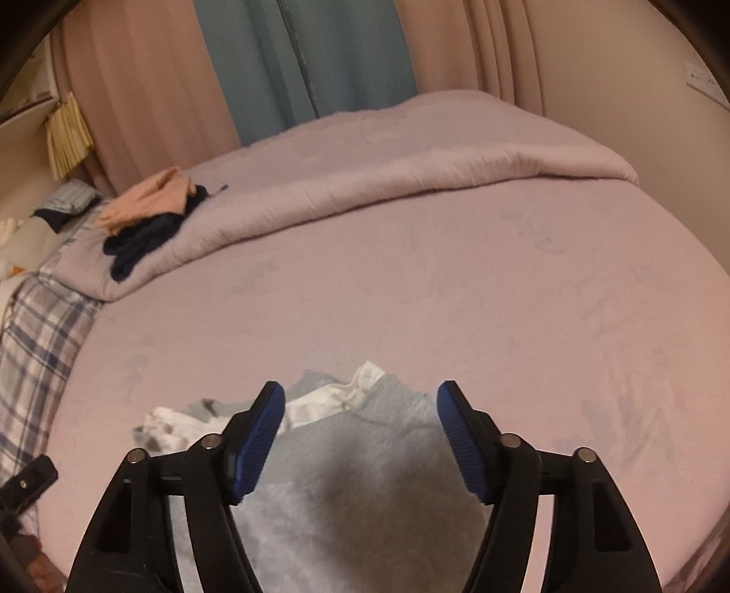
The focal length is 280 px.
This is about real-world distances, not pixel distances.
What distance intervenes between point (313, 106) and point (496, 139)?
86.3 centimetres

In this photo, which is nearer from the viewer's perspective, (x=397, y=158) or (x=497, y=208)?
(x=497, y=208)

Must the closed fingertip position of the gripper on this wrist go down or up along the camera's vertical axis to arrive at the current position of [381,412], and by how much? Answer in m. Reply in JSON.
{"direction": "down", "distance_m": 0.042}

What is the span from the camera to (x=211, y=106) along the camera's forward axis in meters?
0.870

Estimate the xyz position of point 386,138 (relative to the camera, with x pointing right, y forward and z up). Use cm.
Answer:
(5.7, 64.0, 46.1)

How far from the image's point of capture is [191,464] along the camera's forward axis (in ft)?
0.205

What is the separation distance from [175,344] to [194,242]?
0.267 meters

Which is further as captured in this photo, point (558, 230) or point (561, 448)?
point (558, 230)

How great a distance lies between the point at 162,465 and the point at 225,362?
300mm

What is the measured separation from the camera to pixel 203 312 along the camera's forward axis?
42.7cm

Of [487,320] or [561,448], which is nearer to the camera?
[561,448]

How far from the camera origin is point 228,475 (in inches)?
2.56

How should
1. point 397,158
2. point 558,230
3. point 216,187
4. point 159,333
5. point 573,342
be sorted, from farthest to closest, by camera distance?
1. point 216,187
2. point 397,158
3. point 159,333
4. point 558,230
5. point 573,342

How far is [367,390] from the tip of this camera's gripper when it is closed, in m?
0.126

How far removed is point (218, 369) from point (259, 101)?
1145 millimetres

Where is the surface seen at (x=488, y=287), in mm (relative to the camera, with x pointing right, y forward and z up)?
(152, 322, 32)

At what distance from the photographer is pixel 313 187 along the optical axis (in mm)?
490

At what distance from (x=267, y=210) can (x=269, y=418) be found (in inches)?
19.70

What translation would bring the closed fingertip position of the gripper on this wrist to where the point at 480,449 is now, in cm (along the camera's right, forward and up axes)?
(3.4, -5.6, -0.5)

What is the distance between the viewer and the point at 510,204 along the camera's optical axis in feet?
1.407

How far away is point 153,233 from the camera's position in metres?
0.517

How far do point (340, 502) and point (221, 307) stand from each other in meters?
0.358

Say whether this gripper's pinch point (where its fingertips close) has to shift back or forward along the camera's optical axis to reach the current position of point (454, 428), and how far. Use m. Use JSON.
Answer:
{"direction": "back", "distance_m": 0.035}

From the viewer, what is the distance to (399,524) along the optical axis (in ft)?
0.520

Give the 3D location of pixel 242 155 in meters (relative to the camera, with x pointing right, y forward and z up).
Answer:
(-0.463, 0.877, 0.600)

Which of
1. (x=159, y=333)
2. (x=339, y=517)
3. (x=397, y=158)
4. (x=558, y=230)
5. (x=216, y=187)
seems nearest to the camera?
(x=339, y=517)

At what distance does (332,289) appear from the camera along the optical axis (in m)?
0.384
